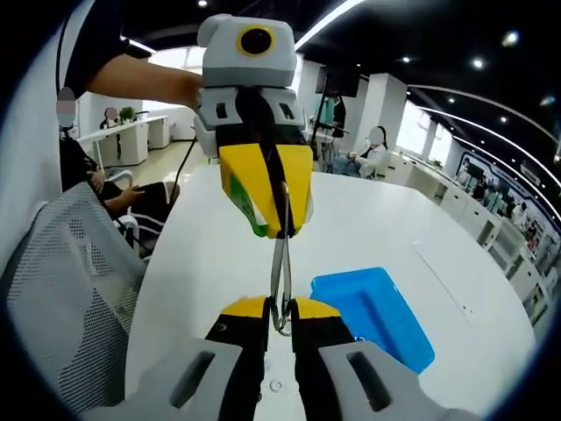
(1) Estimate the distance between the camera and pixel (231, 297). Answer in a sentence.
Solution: From the viewpoint of this photo, pixel (231, 297) is 0.22 m away.
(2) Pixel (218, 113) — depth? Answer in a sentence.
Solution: The depth of pixel (218, 113) is 0.11 m.
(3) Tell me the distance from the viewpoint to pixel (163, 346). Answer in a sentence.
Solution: The camera sees pixel (163, 346) at a depth of 0.14 m.
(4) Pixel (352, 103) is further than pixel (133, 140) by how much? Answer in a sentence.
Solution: The depth offset of pixel (352, 103) relative to pixel (133, 140) is 1.52 m.
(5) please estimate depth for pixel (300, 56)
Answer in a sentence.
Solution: From the lens, pixel (300, 56) is about 3.08 m away.
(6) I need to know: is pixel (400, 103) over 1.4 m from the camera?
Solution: yes
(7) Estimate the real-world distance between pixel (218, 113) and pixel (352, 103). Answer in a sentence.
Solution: Taking depth into account, pixel (218, 113) and pixel (352, 103) are 4.77 m apart.
